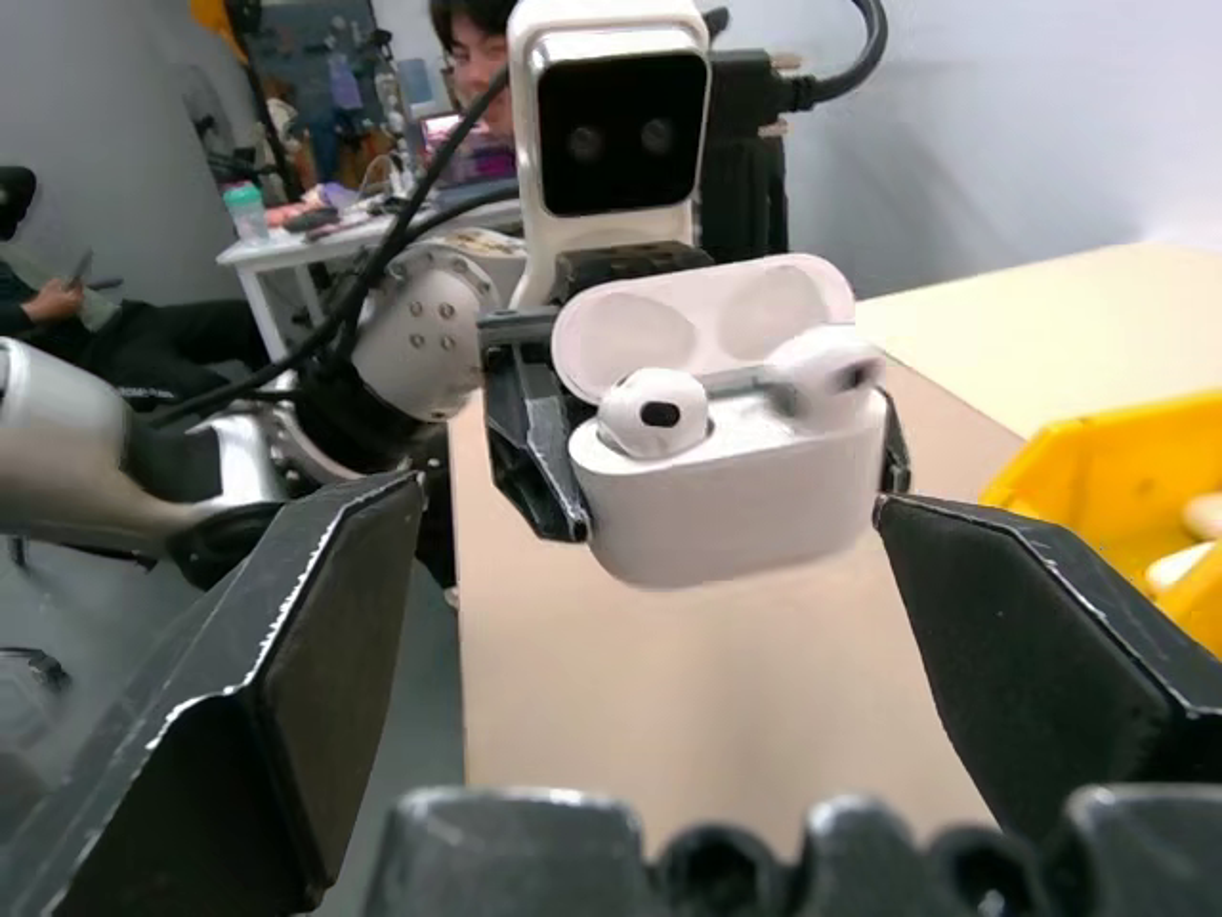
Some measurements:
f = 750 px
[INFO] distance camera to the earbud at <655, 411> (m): 0.118
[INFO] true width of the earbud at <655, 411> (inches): 0.7
